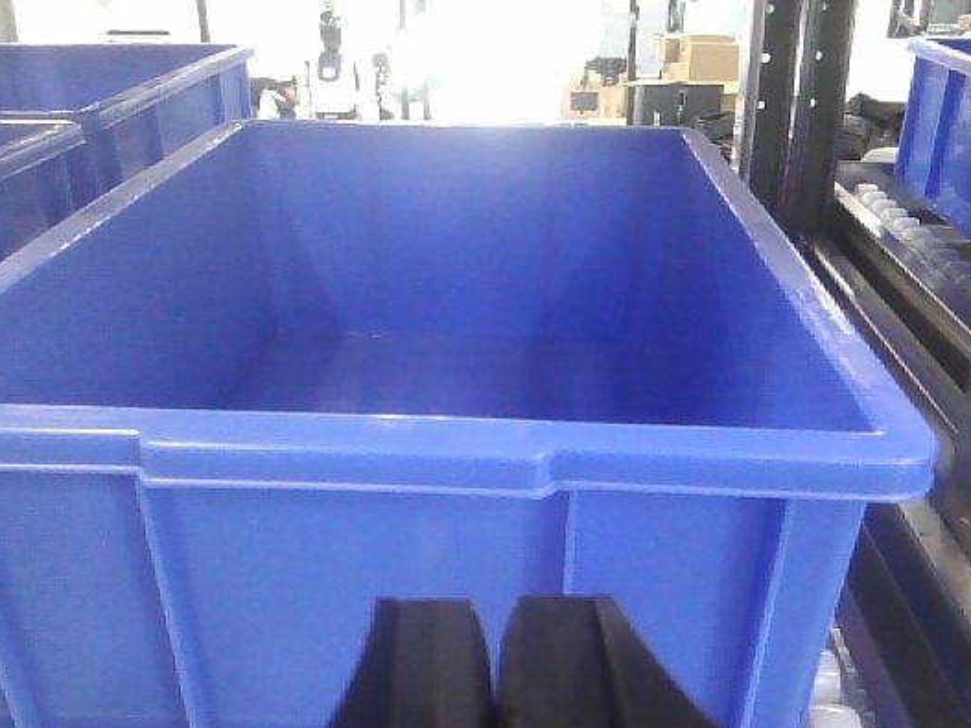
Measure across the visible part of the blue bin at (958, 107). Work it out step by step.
True span ≈ 20.3 cm
Endpoints: (943, 215), (969, 38)
Apparent span = √((969 - 943)² + (215 - 38)²) = 179 px
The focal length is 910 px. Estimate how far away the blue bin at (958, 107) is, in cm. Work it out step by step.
Depth = focal length × true span / apparent span = 910 × 20.3 / 179 = 103.2 cm
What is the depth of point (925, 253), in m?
0.933
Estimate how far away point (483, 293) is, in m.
0.732
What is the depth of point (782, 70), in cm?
98.1
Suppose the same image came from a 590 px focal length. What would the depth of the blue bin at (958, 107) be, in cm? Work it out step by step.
Depth = focal length × true span / apparent span = 590 × 20.3 / 179 = 66.9 cm
